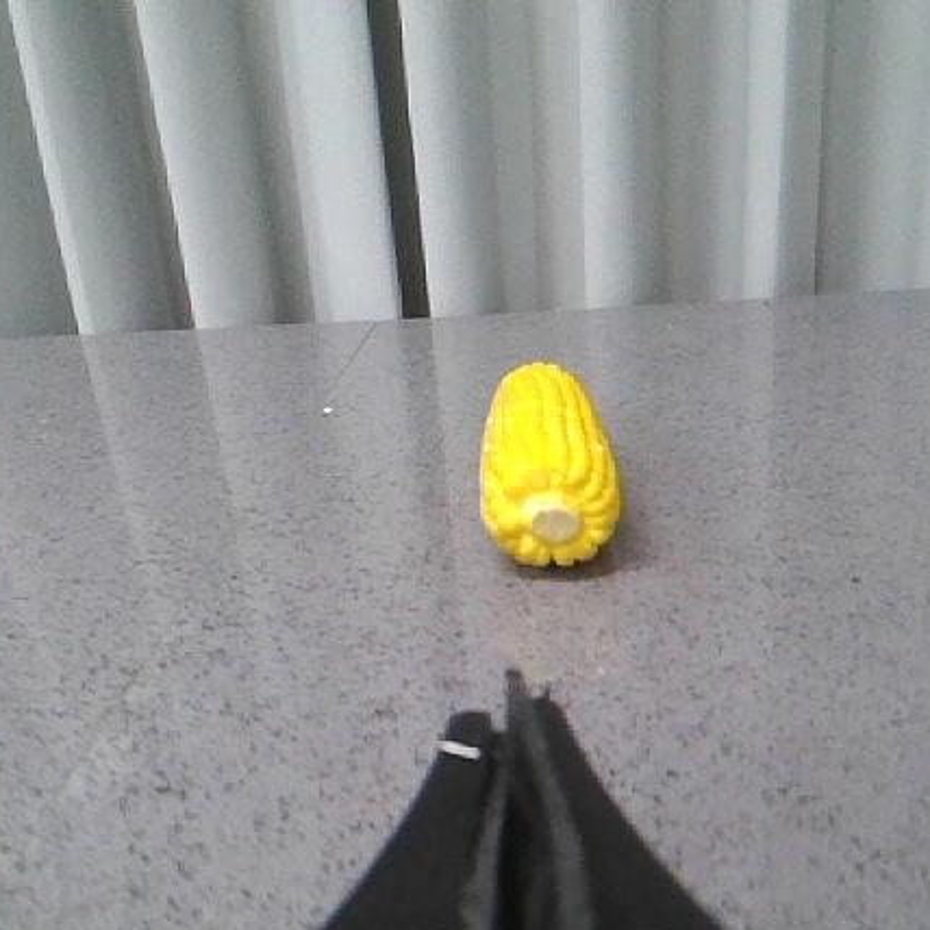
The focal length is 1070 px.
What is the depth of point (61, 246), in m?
0.766
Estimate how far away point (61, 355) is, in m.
0.731
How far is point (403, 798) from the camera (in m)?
0.279
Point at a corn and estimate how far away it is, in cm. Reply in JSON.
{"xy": [553, 500], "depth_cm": 36.7}
